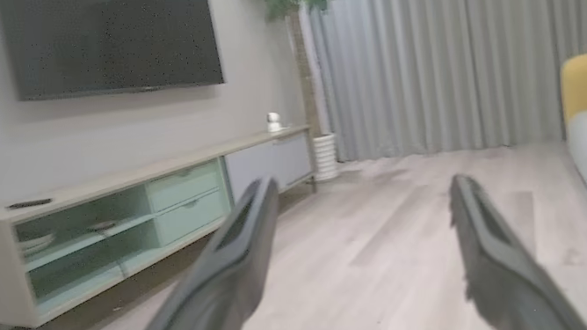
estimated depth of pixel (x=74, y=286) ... 168 centimeters.
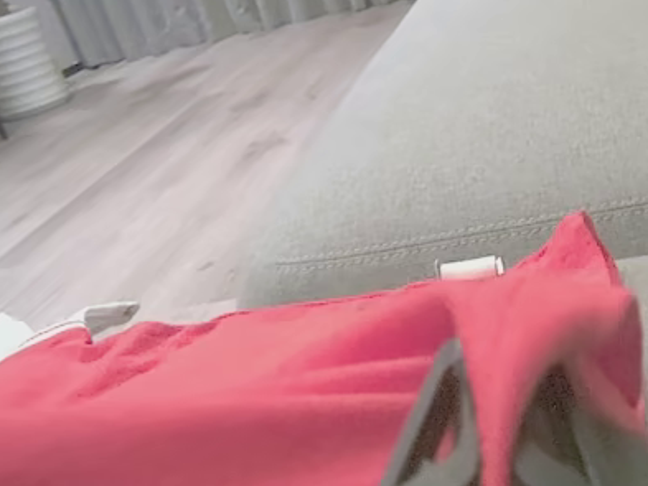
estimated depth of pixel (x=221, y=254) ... 153 centimeters.
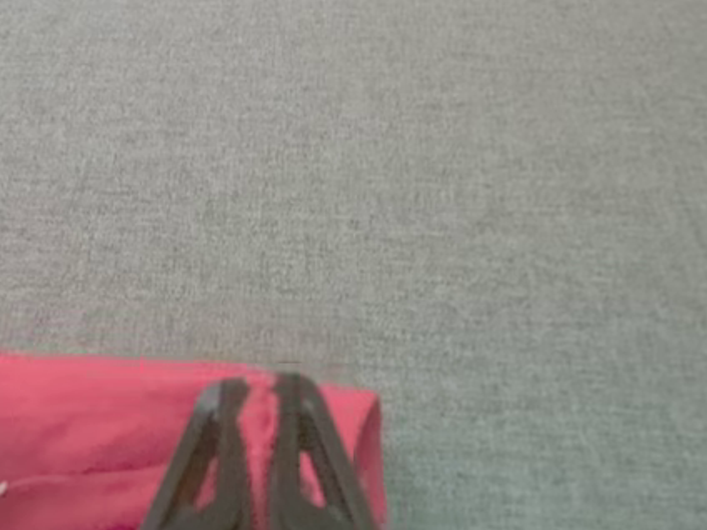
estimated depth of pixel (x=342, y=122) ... 23 centimeters.
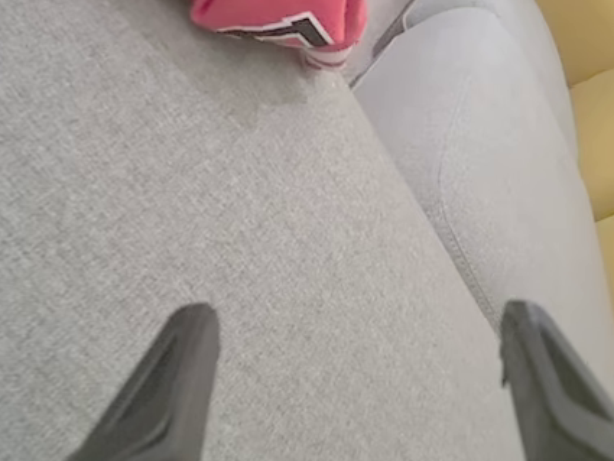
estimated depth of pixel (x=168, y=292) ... 20 centimeters.
